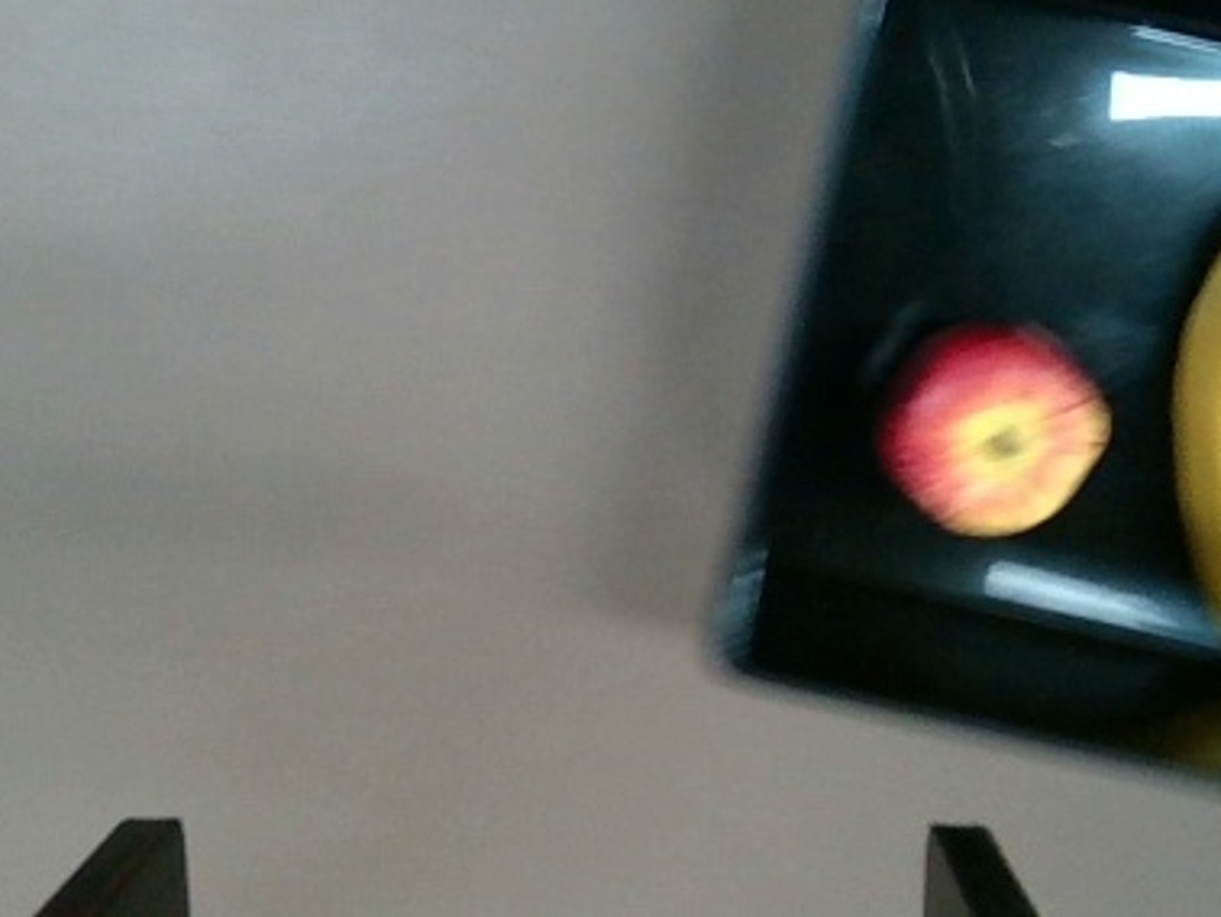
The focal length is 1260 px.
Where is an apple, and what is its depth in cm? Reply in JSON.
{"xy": [993, 434], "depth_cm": 39.9}
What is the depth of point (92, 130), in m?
0.476
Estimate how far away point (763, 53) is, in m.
0.444
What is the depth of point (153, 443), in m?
0.502
